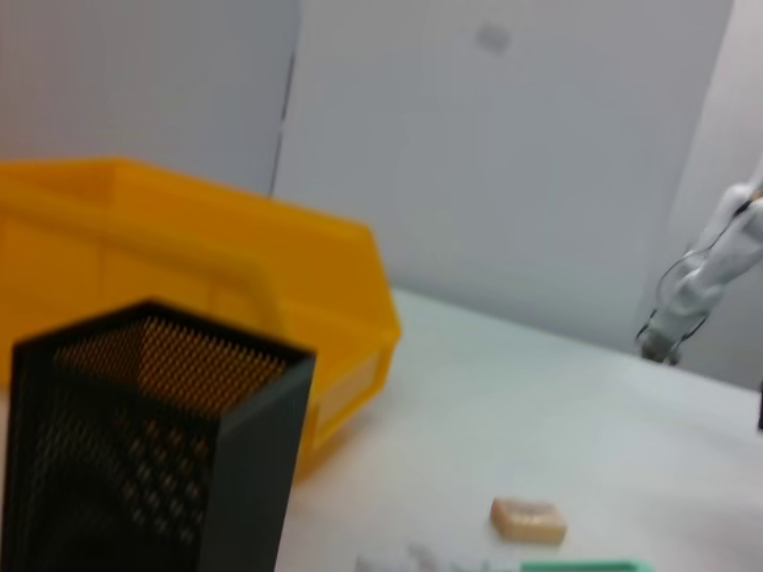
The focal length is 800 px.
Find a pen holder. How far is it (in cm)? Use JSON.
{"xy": [146, 486], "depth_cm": 23.9}
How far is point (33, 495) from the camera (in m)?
0.257
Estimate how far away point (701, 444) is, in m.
0.576
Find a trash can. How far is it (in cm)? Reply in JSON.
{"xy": [183, 276], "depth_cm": 38.0}
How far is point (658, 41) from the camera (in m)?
0.734
